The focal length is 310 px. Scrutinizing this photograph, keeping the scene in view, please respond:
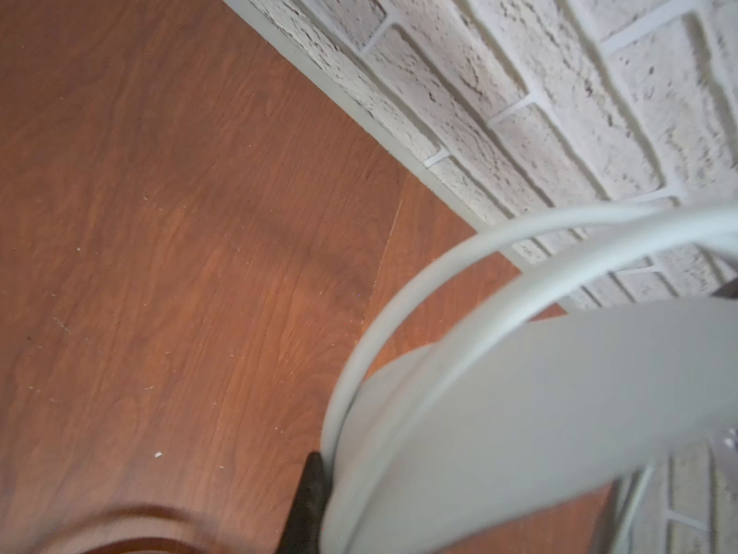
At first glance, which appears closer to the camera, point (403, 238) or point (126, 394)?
point (126, 394)

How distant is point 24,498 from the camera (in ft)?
0.49

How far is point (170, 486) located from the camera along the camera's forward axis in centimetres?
19.2

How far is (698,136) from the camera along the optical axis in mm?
304

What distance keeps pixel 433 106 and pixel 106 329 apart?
0.34 m

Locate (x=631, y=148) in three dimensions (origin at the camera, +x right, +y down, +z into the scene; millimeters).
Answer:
(243, -112, 328)

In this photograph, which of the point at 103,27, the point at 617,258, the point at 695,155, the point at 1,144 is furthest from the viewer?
the point at 695,155

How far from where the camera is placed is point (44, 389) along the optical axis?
0.523 ft

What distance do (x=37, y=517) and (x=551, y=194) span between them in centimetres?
51.9

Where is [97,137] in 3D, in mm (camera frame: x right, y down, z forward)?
(-182, -87, 189)

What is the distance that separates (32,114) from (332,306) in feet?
0.78

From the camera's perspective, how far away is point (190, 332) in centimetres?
21.0

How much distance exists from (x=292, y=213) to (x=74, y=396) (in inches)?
7.60

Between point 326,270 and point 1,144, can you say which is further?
point 326,270

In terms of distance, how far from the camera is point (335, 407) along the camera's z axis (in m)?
0.08

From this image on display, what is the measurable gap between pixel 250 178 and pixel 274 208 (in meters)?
0.03

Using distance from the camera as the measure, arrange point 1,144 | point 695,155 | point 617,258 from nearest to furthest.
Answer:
point 617,258
point 1,144
point 695,155

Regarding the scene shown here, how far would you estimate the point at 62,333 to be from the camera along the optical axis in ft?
0.55

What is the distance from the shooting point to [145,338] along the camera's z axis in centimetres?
19.3

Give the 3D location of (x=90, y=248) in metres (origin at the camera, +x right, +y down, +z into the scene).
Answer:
(-0.180, -0.018, 0.180)

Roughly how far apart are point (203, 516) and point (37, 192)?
0.23 metres

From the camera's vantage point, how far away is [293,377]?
0.25 meters

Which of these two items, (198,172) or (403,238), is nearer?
(198,172)
